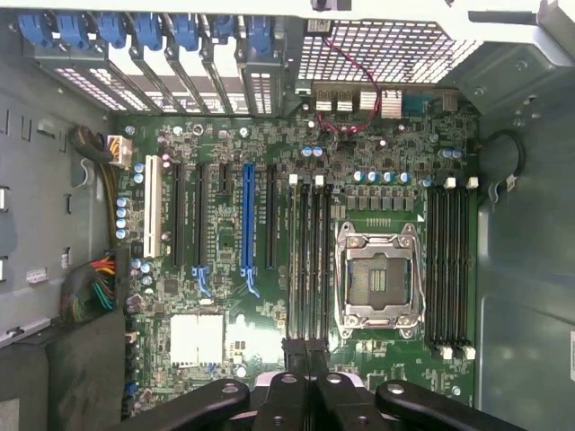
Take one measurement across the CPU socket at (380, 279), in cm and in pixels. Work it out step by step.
Actual span ≈ 8.3 cm
Edge pixels: (380, 233), (380, 327)
Span in pixels = 327 − 233 = 94 px
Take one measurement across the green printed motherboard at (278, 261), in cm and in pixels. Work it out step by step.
Actual span ≈ 30.6 cm
Edge pixels: (132, 264), (475, 257)
Span in pixels = √((475 − 132)² + (264 − 257)²) = 343 px
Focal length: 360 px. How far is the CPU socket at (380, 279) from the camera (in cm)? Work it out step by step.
Distance from the camera = focal length × actual span / span in pixels = 360 × 8.3 / 94 = 31.8 cm
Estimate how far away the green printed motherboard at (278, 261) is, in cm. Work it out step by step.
Distance from the camera = focal length × actual span / span in pixels = 360 × 30.6 / 343 = 32.1 cm
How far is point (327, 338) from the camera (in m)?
0.314
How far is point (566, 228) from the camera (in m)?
0.226
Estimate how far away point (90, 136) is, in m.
0.259
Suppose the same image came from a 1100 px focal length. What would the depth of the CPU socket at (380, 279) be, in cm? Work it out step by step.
Distance from the camera = focal length × actual span / span in pixels = 1100 × 8.3 / 94 = 97.1 cm
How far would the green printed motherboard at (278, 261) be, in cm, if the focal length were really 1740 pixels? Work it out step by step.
Distance from the camera = focal length × actual span / span in pixels = 1740 × 30.6 / 343 = 155.2 cm
